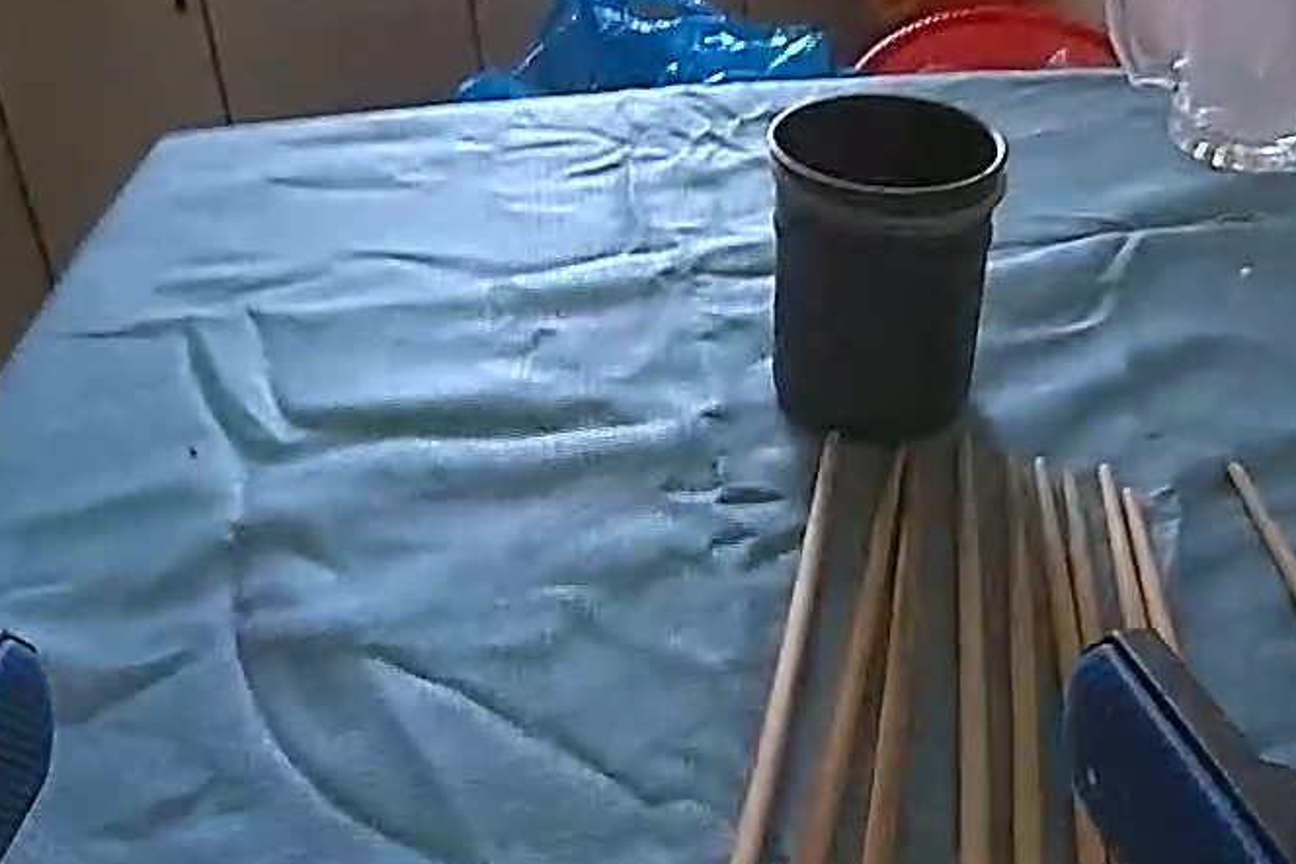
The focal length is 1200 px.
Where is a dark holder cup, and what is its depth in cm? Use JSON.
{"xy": [848, 199], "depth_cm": 37.1}
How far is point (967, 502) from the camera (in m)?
0.38
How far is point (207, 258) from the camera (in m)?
0.58
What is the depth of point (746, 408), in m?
0.44
